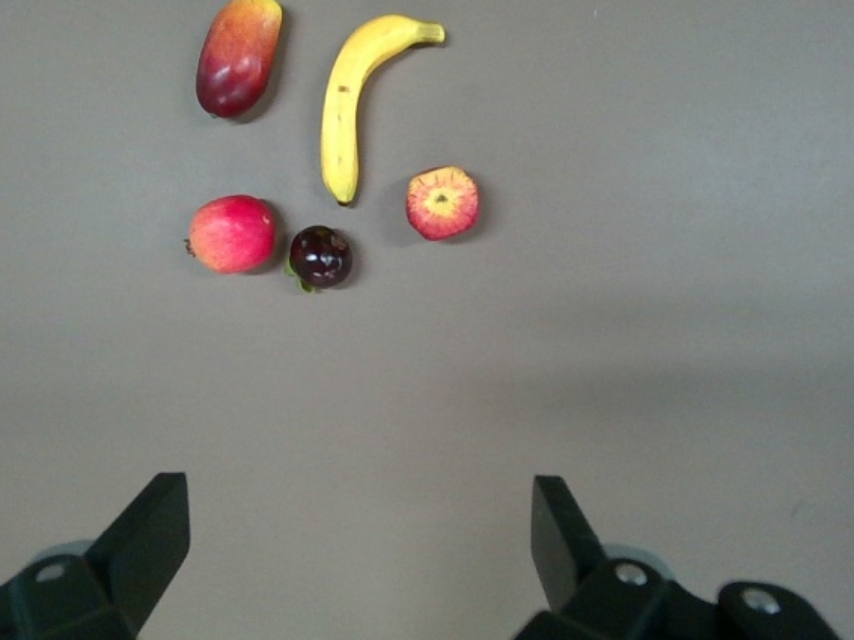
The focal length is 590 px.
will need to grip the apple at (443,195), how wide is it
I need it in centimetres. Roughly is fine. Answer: 6
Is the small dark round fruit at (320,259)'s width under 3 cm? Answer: No.
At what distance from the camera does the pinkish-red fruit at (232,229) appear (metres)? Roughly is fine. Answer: 0.53
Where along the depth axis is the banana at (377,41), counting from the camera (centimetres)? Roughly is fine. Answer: 54
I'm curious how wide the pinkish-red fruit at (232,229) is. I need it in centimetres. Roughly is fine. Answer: 8
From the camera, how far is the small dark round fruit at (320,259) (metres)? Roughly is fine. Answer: 0.54
